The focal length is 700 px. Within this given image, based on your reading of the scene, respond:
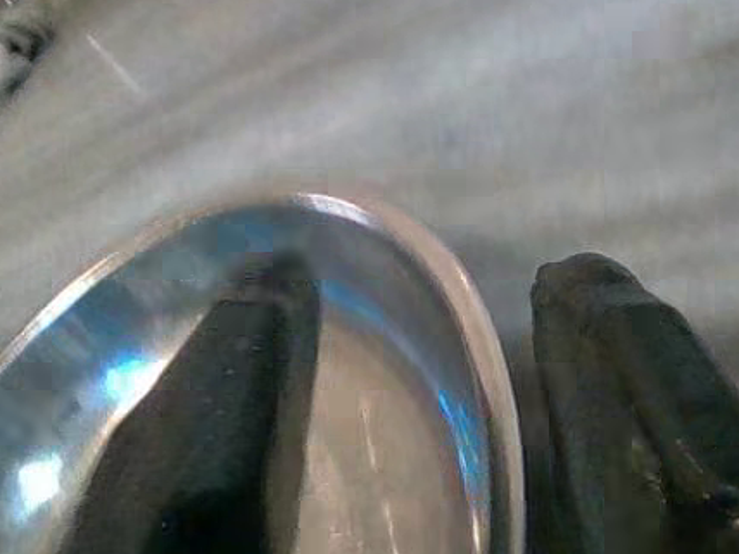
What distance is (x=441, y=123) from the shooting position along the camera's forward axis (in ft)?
0.563

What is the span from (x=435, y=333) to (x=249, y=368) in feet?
0.234

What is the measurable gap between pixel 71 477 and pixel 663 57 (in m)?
0.180

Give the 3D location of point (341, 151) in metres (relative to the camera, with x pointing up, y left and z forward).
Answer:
(0.034, 0.007, 0.188)

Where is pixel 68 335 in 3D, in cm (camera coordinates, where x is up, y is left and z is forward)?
(-1.6, 8.2, 19.2)

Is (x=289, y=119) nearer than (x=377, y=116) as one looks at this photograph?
No

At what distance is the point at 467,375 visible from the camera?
12.8cm

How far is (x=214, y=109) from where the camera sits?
0.257 m

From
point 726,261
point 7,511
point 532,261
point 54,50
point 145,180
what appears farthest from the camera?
point 54,50

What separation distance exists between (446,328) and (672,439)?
0.231 ft

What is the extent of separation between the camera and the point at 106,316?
0.629 ft

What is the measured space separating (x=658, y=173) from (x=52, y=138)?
0.320m

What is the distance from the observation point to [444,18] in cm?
20.1

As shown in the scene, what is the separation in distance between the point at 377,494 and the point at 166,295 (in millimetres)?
87

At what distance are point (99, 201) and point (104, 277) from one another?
0.089 metres

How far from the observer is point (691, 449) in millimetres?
61

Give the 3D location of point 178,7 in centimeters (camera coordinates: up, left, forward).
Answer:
(14.0, 9.9, 35.7)

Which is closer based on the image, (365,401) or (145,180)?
(365,401)

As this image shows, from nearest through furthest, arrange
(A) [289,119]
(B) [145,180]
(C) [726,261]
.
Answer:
(C) [726,261]
(A) [289,119]
(B) [145,180]

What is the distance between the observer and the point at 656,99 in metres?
0.137

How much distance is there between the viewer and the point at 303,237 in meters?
0.164

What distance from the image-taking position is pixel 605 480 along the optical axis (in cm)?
6.5
